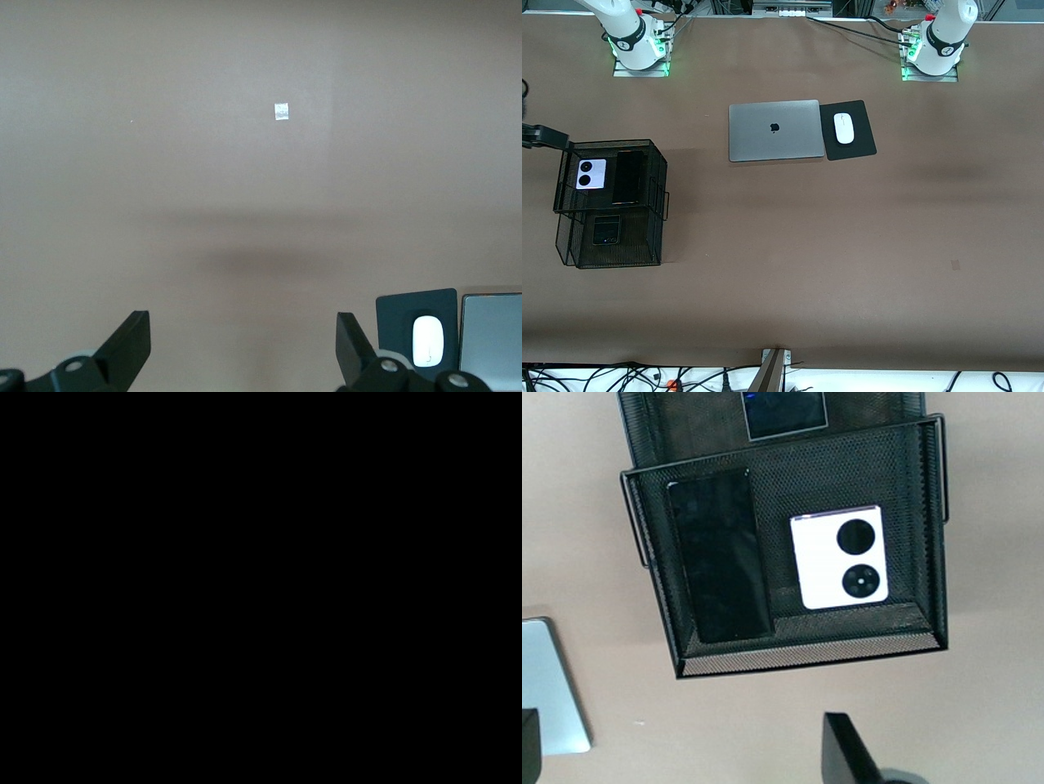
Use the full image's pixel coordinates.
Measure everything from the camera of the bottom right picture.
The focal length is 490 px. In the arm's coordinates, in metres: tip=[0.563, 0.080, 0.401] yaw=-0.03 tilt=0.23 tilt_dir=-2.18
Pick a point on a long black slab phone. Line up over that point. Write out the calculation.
Long black slab phone: pixel (719, 558)
Spot straight below the gripper: (742, 521)
Offset right in the picture ~ -0.021 m
Offset up in the picture ~ -0.035 m
Picture right, in the arm's axes = (cos(yaw), sin(yaw)) = (cos(-0.03), sin(-0.03)) = (1.000, -0.030)
Picture up, in the arm's axes = (-sin(yaw), cos(yaw)) = (0.030, 1.000)
Move = offset right * picture right + offset up * picture up = -0.021 * (1.000, -0.030) + (-0.035) * (0.030, 1.000) = (-0.022, -0.034) m
Target = tip + move = (0.563, 0.080) + (-0.022, -0.034) = (0.541, 0.046) m
Distance to move = sqrt((-0.022)**2 + (-0.034)**2) = 0.040 m
Already lined up (within 0.02 m)? 0.040 >= 0.02, so no
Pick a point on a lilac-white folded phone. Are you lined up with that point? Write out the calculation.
Lilac-white folded phone: pixel (839, 558)
Spot straight below the gripper: (742, 521)
Offset right in the picture ~ 0.084 m
Offset up in the picture ~ -0.026 m
Picture right, in the arm's axes = (cos(yaw), sin(yaw)) = (cos(-0.03), sin(-0.03)) = (1.000, -0.030)
Picture up, in the arm's axes = (-sin(yaw), cos(yaw)) = (0.030, 1.000)
Move = offset right * picture right + offset up * picture up = 0.084 * (1.000, -0.030) + (-0.026) * (0.030, 1.000) = (0.083, -0.029) m
Target = tip + move = (0.563, 0.080) + (0.083, -0.029) = (0.646, 0.051) m
Distance to move = sqrt(0.083**2 + (-0.029)**2) = 0.088 m
Lined up (within 0.02 m)? 0.088 >= 0.02, so no
